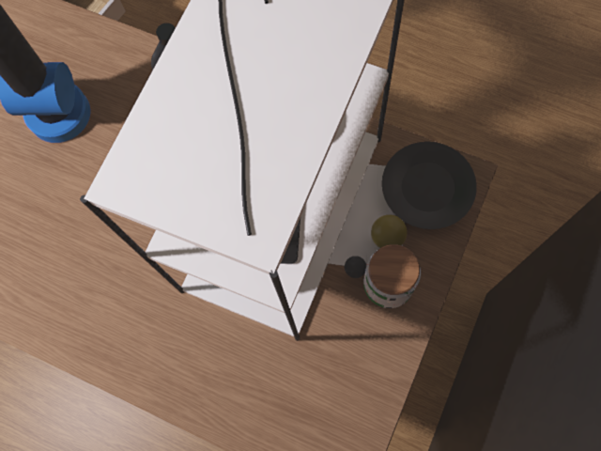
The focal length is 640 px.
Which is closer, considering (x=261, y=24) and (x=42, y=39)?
(x=261, y=24)

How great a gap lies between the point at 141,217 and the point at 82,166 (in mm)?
620

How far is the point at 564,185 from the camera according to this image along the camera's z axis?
2111 mm

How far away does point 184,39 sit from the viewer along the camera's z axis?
29.86 inches

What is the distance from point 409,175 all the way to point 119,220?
1.815 feet

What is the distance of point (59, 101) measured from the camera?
3.802ft

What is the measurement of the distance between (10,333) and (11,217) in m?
0.22

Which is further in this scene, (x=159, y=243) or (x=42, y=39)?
(x=42, y=39)

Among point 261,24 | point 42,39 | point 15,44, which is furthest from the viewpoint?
point 42,39

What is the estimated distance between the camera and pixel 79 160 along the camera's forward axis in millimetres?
1252

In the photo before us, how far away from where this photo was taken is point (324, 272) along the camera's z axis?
1.16 metres

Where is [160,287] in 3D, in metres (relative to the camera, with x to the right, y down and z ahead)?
(-0.256, 0.112, 1.166)

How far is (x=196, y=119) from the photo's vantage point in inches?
28.55

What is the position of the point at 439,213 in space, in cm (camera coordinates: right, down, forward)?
(25.4, -2.2, 117.4)

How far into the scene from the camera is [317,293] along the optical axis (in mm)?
1149

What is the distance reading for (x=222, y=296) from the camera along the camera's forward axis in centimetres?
114.0

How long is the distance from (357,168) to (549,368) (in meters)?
0.48
